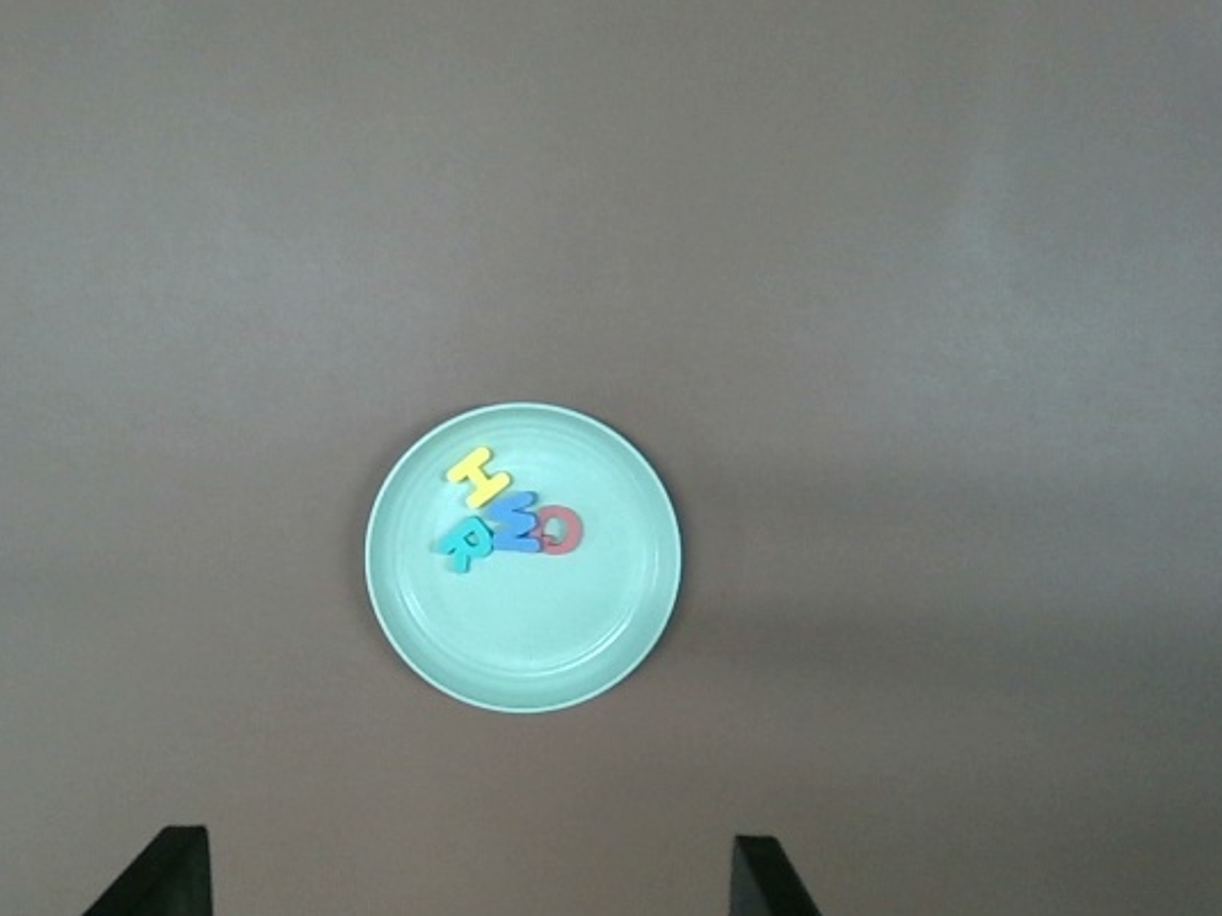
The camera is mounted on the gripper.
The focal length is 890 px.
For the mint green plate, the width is 0.20 meters.
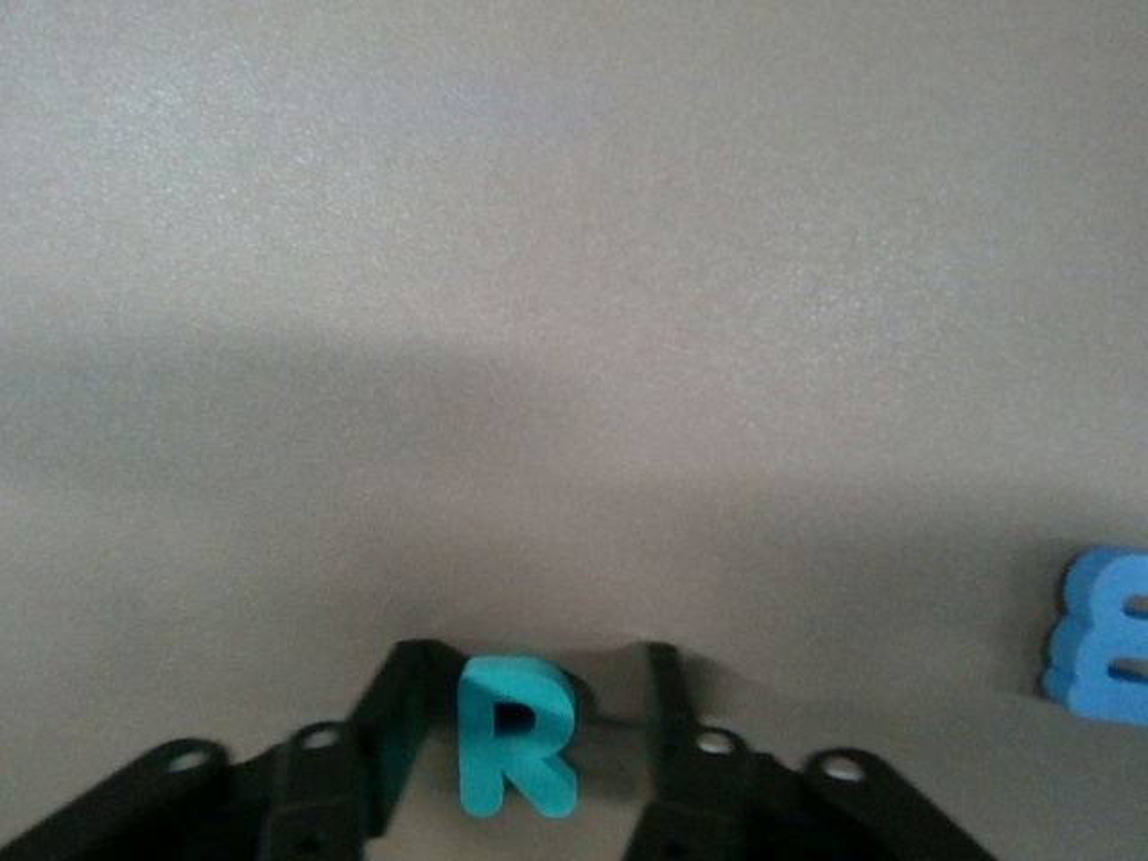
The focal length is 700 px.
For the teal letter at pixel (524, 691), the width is 0.02 meters.
